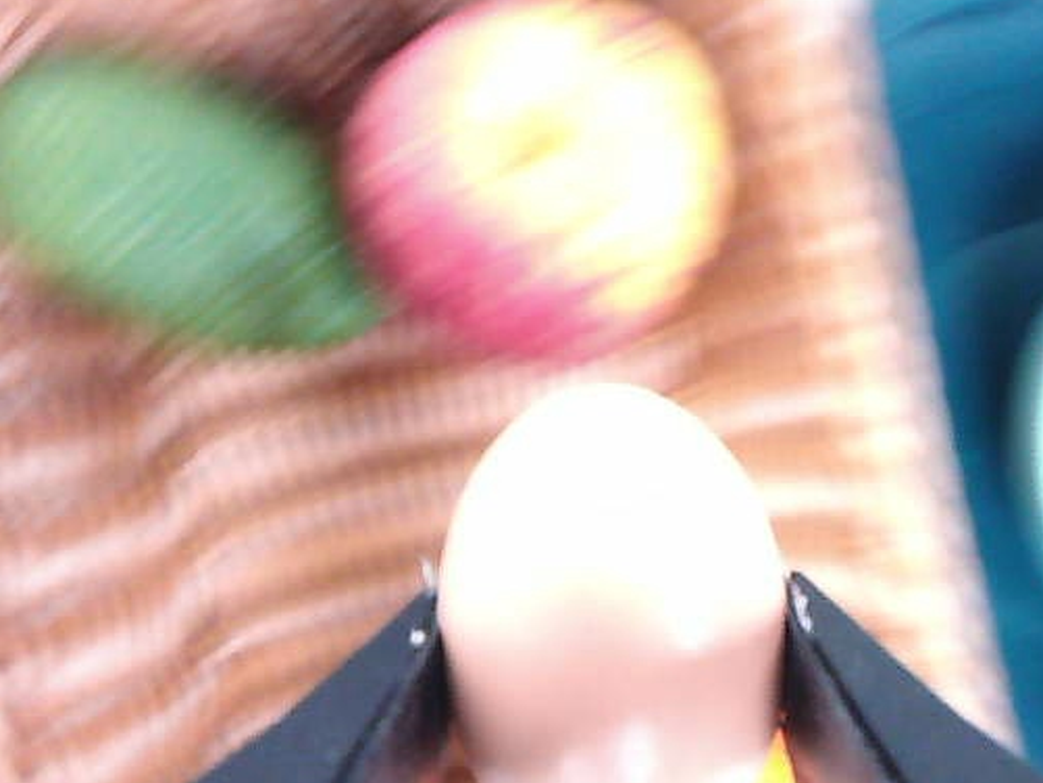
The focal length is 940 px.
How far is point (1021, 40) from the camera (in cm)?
26.6
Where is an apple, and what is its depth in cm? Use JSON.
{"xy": [540, 148], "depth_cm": 17.5}
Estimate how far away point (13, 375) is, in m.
0.20
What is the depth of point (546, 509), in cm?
10.3
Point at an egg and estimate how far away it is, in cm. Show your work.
Position in the image: (613, 586)
Endpoints: (439, 619), (782, 637)
Apparent size = sqrt((782 - 439)^2 + (637 - 619)^2) = 343 px
Physical size ≈ 3.9 cm
Depth = focal length * physical size / apparent size = 940 * 3.9 / 343 = 10.7 cm
